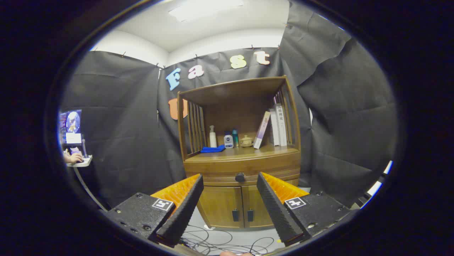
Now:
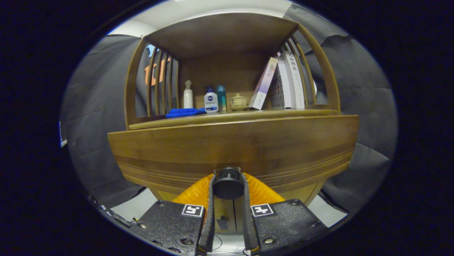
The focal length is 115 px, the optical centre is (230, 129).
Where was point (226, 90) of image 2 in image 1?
[238, 133]
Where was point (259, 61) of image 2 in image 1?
[260, 105]
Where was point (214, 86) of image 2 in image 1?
[230, 130]
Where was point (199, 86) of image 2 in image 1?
[219, 128]
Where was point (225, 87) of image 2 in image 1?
[237, 130]
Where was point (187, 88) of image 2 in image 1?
[211, 131]
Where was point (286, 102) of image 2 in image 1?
[275, 142]
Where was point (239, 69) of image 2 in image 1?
[246, 115]
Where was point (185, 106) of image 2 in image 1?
[211, 143]
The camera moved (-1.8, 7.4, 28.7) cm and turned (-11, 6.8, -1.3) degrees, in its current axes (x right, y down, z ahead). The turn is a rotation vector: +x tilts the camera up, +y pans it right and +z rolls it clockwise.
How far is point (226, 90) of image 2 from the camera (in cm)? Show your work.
Same point in image 1: (238, 133)
Lens distortion: too large to triangulate
Depth by eye ≈ 52.0 cm
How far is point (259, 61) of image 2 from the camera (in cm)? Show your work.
Same point in image 1: (260, 105)
Lens distortion: too large to triangulate
Depth by eye ≈ 47.9 cm
